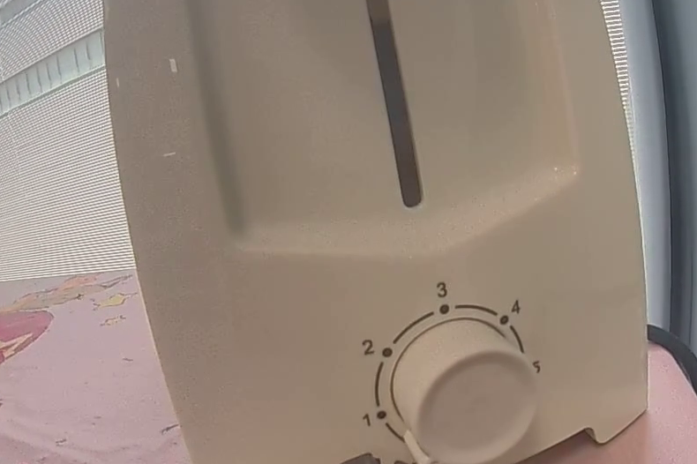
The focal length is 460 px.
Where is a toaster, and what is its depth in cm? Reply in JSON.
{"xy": [372, 134], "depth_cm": 9.4}
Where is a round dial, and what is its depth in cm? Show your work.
Position in the image: (460, 379)
Edges: (399, 412), (533, 371)
Apparent size = √((533 - 399)² + (412 - 371)²) = 140 px
Actual size ≈ 2.9 cm
Depth = focal length · actual size / apparent size = 460 · 2.9 / 140 = 9.5 cm
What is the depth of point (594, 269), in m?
0.106
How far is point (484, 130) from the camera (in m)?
0.099
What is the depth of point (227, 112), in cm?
8.7
